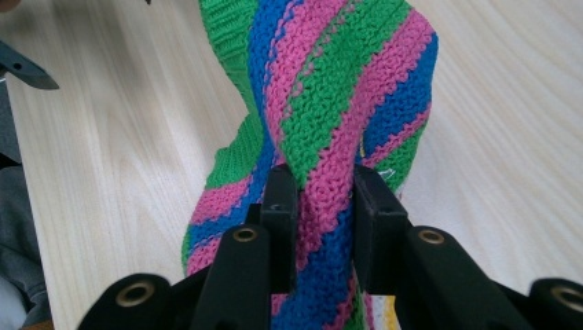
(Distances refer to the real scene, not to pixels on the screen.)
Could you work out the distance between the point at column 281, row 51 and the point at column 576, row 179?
~20.8 centimeters

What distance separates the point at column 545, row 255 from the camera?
~17.2 centimeters

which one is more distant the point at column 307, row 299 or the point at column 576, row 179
the point at column 576, row 179

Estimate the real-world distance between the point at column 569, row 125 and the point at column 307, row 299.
~21.7 centimeters

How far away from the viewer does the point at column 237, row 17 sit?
~9.1 centimeters

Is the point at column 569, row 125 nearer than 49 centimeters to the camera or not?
yes

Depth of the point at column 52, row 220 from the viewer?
~20.1 centimeters

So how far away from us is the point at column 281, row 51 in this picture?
~8.7 centimeters

